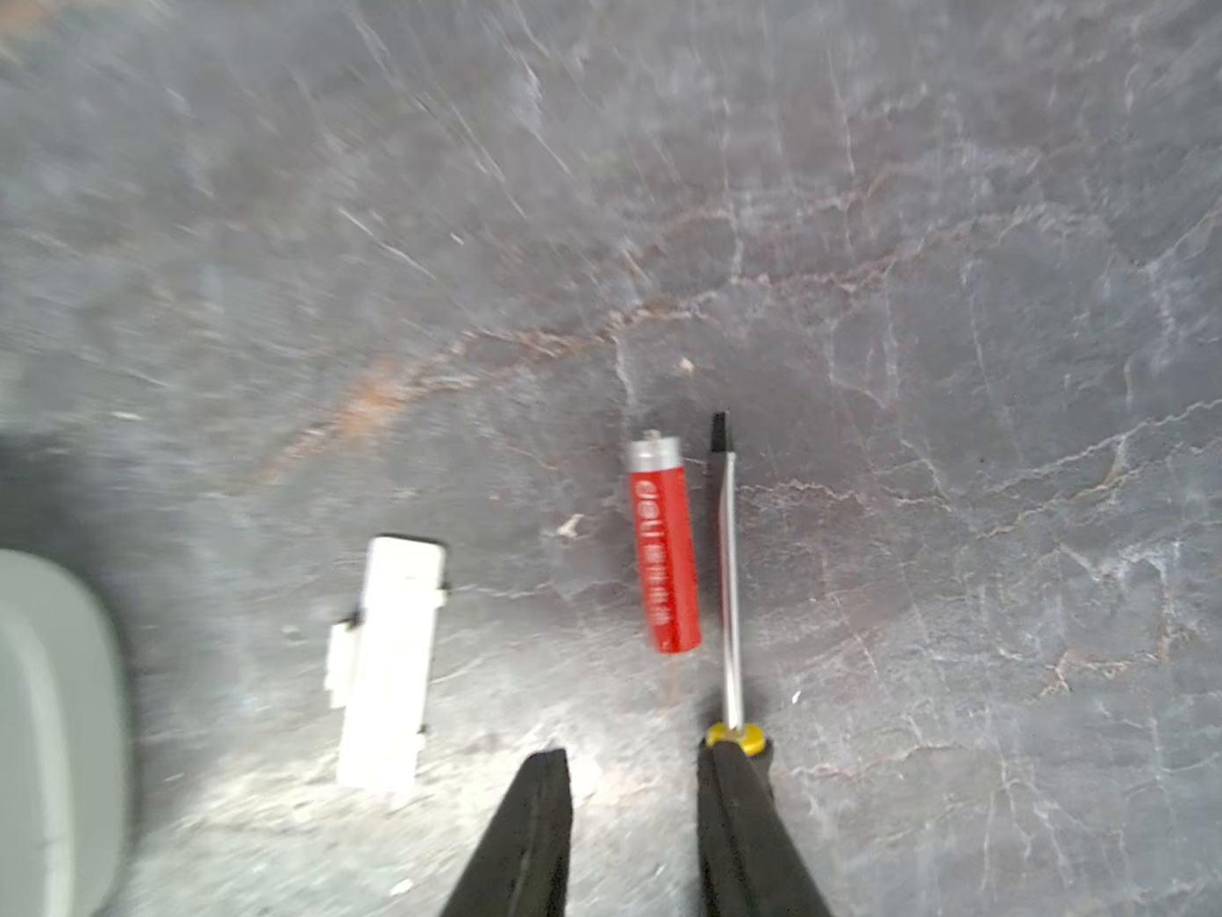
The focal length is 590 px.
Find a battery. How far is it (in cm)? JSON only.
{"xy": [655, 453], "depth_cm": 13.9}
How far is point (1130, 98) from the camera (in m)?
0.16
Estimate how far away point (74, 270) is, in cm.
13.6
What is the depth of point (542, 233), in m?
0.14
